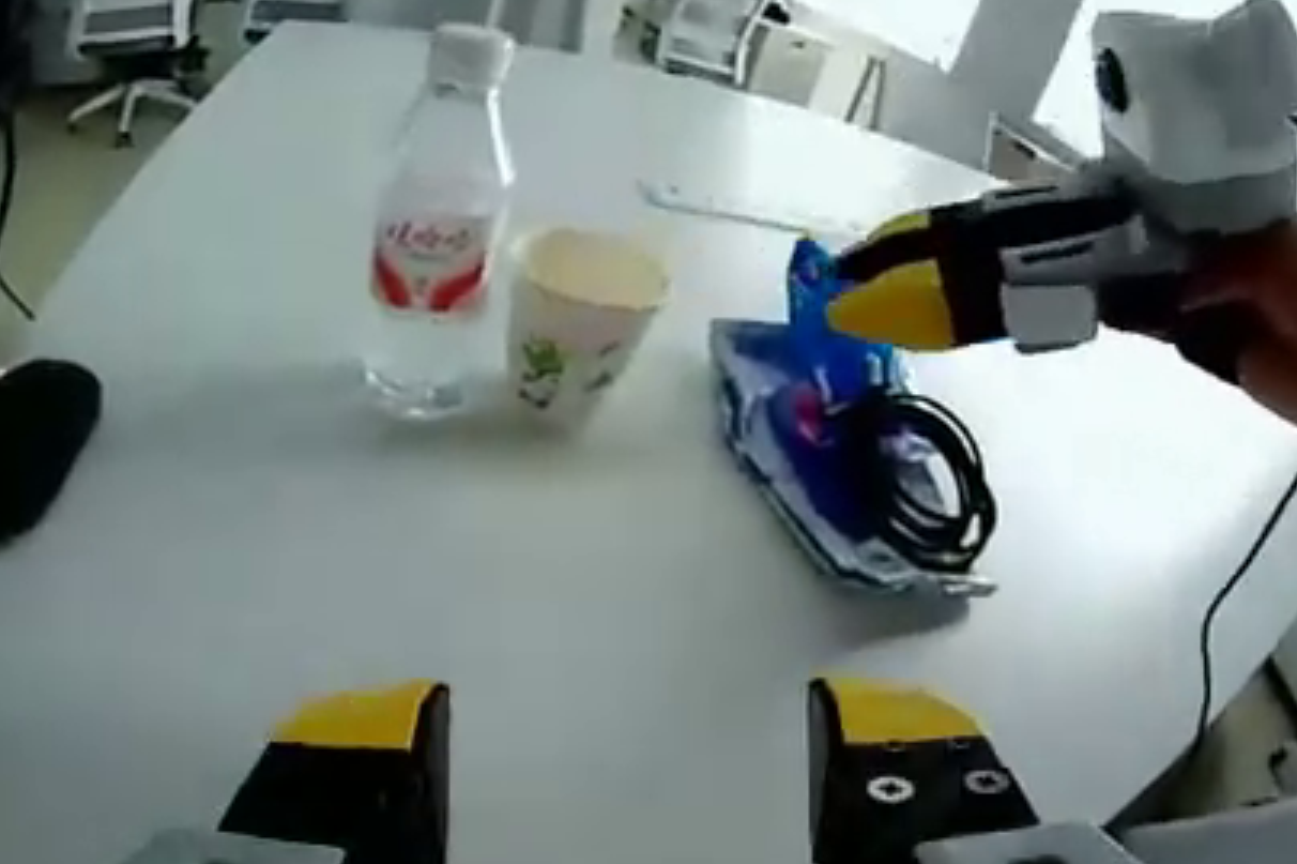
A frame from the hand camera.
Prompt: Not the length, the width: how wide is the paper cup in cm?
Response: 5.8

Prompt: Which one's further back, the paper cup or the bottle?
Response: paper cup

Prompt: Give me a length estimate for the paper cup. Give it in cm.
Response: 9.1

